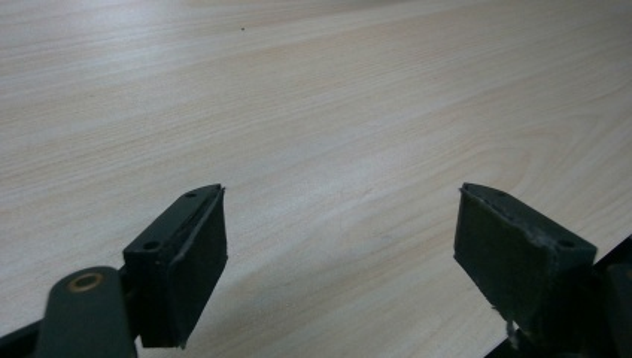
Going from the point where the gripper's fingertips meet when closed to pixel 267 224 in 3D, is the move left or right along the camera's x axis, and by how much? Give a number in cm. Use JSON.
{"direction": "left", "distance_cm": 3.0}

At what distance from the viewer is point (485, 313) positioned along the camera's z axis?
0.133 metres

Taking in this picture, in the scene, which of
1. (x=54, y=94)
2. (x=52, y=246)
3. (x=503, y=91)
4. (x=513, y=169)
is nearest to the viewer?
(x=52, y=246)

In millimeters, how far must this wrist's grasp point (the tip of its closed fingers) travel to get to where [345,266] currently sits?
33

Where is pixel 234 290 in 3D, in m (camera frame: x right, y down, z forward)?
(-0.030, 0.041, 0.119)

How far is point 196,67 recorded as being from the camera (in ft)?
0.563

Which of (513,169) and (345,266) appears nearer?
(345,266)

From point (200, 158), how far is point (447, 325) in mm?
125

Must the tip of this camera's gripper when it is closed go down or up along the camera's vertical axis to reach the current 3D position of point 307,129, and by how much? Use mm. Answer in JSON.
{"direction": "up", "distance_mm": 33}

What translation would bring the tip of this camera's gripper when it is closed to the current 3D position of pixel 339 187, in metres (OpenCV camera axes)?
(0.001, -0.004, 0.037)

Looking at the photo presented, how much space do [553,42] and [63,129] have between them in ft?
1.107

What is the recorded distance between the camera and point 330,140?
0.164m

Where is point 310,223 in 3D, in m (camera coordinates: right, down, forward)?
(-0.002, 0.019, 0.138)

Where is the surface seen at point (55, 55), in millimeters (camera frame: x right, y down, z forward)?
(-127, -60, 157)

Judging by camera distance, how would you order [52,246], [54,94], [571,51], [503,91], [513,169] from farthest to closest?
[571,51] > [503,91] > [513,169] > [54,94] > [52,246]

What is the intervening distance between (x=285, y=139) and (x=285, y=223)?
44 millimetres

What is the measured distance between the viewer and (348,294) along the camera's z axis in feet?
0.414

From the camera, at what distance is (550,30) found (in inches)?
10.64

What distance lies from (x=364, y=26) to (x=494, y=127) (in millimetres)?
108

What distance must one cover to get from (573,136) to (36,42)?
307mm

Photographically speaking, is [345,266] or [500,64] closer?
[345,266]

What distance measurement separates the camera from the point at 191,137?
14.9cm

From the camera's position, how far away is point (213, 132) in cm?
15.3

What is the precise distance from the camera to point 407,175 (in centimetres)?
16.2

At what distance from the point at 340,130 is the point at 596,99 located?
0.202m

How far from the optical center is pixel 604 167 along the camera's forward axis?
0.637ft

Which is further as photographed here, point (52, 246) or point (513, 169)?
point (513, 169)
